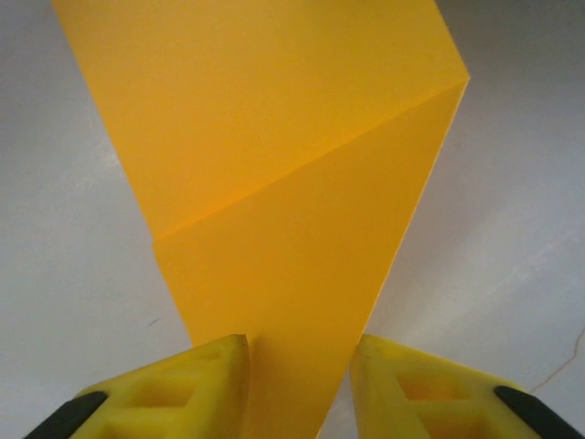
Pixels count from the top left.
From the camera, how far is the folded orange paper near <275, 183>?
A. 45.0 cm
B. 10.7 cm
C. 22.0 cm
B. 10.7 cm
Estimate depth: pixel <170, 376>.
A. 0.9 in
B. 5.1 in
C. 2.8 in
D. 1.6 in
C. 2.8 in
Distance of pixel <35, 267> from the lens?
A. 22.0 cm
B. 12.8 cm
B. 12.8 cm
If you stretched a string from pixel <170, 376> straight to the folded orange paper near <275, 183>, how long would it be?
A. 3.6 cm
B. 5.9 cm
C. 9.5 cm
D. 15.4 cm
B. 5.9 cm
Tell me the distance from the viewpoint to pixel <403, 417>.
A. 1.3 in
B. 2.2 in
B. 2.2 in
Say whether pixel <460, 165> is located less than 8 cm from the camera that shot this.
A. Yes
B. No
B. No
